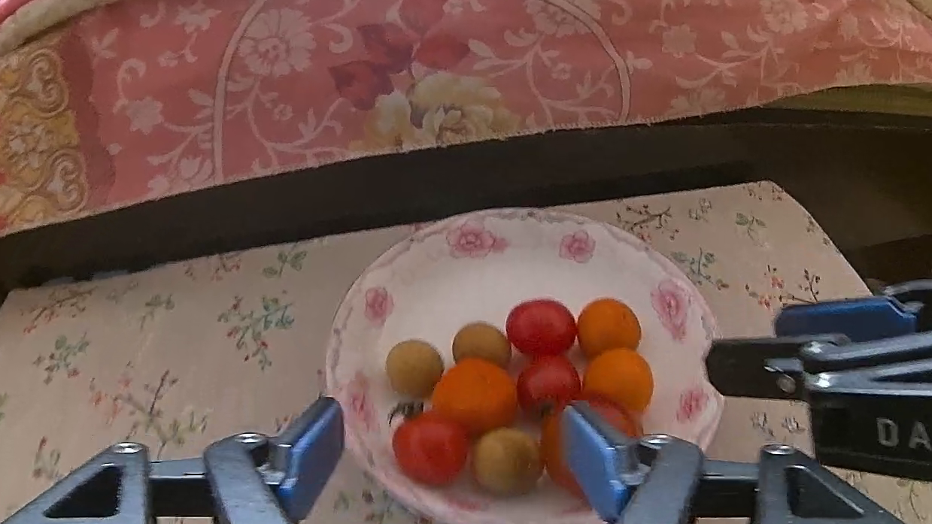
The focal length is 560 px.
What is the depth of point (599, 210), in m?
0.353
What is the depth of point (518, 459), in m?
0.208
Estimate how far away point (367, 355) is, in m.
0.261
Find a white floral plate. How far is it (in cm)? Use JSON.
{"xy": [468, 268], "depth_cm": 30.4}
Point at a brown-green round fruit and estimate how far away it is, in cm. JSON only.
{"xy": [414, 363], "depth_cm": 24.7}
